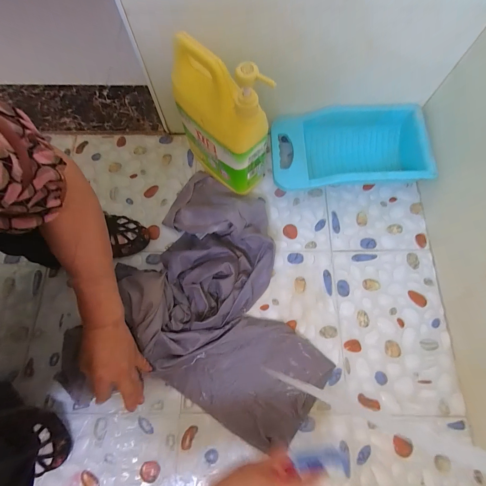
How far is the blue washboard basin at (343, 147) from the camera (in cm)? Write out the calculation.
Endpoints: (271, 153), (429, 139)
Physical span ≈ 35.6 cm
Apparent span = √((429 - 271)² + (153 - 139)²) = 159 px
Focal length ≈ 260 px
Distance = focal length × physical span / apparent span = 260 × 35.6 / 159 = 58.2 cm
